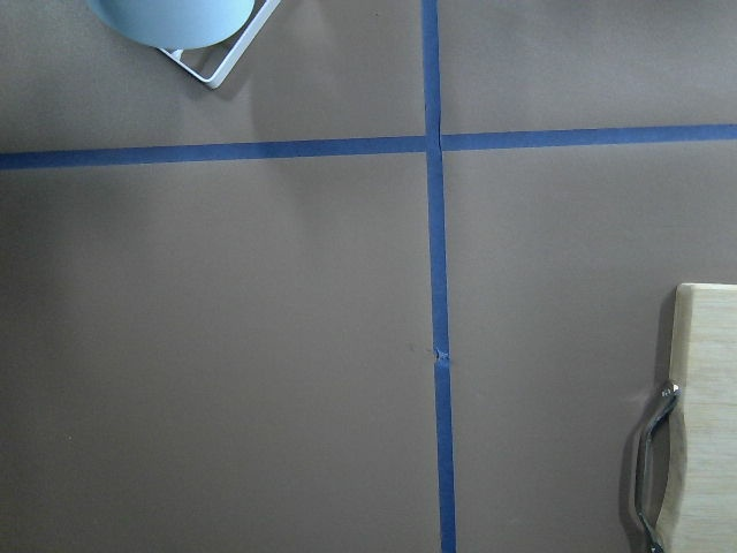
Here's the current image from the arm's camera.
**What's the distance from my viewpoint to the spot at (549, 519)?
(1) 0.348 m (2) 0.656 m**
(1) 0.348 m

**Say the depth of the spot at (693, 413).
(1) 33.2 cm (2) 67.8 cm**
(1) 33.2 cm

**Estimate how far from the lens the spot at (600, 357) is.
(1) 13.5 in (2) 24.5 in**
(1) 13.5 in

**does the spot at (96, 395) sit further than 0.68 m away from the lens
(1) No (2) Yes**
(1) No

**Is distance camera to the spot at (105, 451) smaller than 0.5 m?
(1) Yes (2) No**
(1) Yes

